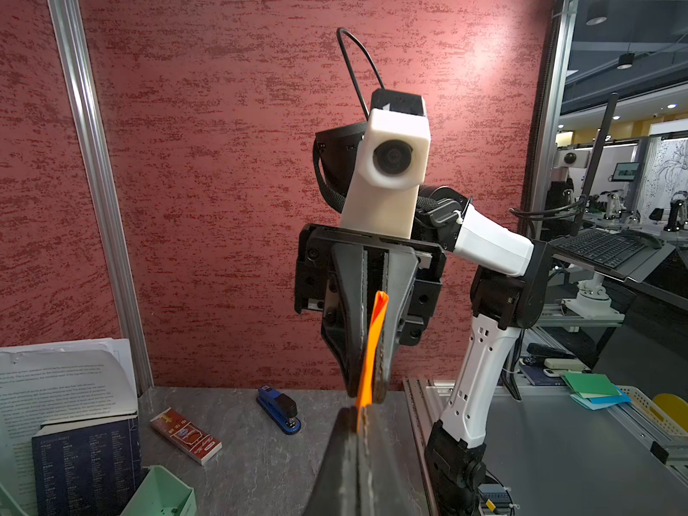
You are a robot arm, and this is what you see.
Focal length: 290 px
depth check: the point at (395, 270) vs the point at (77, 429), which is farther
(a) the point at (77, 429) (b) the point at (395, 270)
(a)
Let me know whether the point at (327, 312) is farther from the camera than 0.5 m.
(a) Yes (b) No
(b)
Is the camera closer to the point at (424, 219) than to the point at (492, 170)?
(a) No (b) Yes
(b)
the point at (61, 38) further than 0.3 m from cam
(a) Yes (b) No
(a)
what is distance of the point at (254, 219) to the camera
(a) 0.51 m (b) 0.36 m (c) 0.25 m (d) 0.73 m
(d)
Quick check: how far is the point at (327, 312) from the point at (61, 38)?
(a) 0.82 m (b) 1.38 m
(a)
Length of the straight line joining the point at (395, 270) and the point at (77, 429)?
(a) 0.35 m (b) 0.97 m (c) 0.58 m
(c)
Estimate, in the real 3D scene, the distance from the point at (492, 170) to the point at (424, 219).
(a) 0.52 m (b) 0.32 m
(a)
